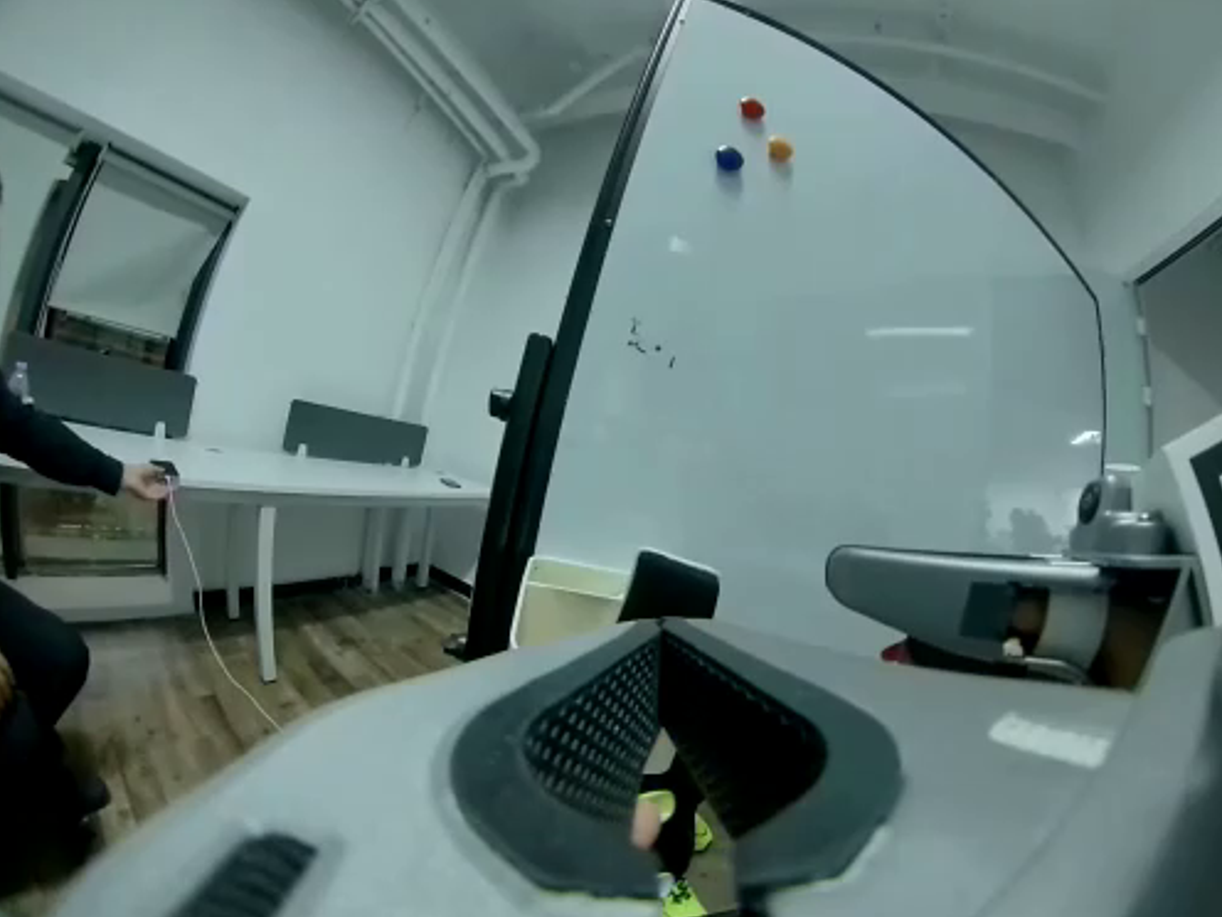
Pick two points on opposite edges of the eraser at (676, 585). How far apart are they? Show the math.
Real size ~ 5.4 cm
Edges: (629, 585), (718, 585)
Size in the image = 718 - 629 = 89 px
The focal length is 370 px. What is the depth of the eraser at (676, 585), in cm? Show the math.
Depth = focal length * real size / size in the image = 370 * 5.4 / 89 = 22.4 cm
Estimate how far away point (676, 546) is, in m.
0.300
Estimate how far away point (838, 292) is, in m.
0.336
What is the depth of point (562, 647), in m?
0.088
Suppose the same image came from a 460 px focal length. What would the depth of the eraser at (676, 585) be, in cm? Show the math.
Depth = focal length * real size / size in the image = 460 * 5.4 / 89 = 27.9 cm
